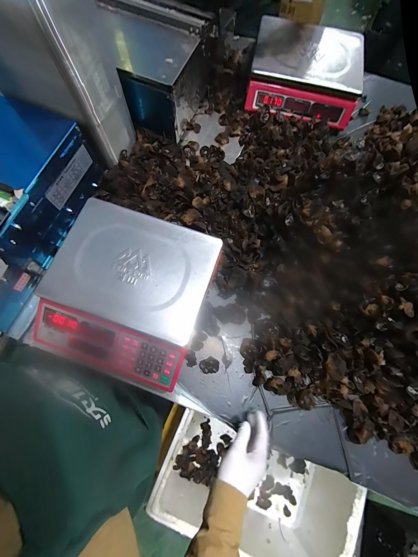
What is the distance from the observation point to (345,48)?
67.1 cm

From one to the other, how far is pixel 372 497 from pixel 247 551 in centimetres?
96.7

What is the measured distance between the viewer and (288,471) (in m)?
0.89

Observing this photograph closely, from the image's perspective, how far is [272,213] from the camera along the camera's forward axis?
54.2 centimetres

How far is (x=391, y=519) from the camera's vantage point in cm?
106.9

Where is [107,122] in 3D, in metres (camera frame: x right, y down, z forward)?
(-0.215, -0.331, 0.505)

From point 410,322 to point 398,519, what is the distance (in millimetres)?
1286

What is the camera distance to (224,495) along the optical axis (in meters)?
0.34

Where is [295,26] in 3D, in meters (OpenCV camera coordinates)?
(0.242, -0.708, 0.668)

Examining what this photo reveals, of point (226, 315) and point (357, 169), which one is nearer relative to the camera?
point (357, 169)

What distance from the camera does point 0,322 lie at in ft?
1.67

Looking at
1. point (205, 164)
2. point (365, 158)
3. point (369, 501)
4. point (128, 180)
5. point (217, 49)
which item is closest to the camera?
point (365, 158)

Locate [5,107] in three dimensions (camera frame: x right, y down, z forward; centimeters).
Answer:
(-42.3, -35.6, 49.5)

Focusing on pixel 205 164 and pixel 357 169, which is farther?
pixel 205 164

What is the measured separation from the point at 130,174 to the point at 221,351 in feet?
1.51

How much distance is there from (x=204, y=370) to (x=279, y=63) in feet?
2.68

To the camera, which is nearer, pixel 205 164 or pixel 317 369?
pixel 317 369

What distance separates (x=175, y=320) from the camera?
42.7 centimetres

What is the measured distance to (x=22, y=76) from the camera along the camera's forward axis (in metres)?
0.45

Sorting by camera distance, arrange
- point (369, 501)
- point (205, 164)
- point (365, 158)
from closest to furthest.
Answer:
point (365, 158), point (205, 164), point (369, 501)

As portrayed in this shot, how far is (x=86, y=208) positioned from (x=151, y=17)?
1.564ft

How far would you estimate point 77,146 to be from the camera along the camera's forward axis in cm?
49.3

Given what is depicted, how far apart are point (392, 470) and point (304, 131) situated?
0.83 m
